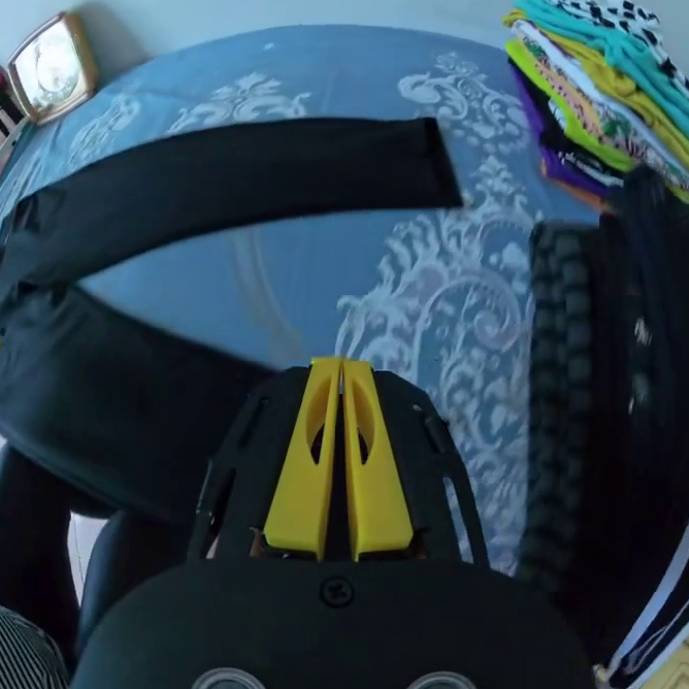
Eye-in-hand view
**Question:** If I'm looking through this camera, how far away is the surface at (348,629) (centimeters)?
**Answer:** 3.5

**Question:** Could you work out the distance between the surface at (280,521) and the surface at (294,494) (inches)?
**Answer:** 0.3

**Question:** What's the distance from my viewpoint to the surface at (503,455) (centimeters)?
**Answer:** 21.6

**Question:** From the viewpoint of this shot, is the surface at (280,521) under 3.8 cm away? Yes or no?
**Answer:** No

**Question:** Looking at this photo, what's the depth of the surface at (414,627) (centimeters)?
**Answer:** 3.5

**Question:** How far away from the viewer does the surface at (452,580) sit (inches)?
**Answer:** 1.7

